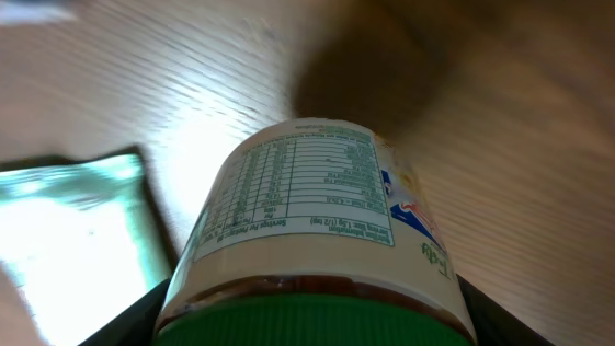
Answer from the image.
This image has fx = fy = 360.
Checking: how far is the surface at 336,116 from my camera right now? 15.1 cm.
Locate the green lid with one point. 314,338
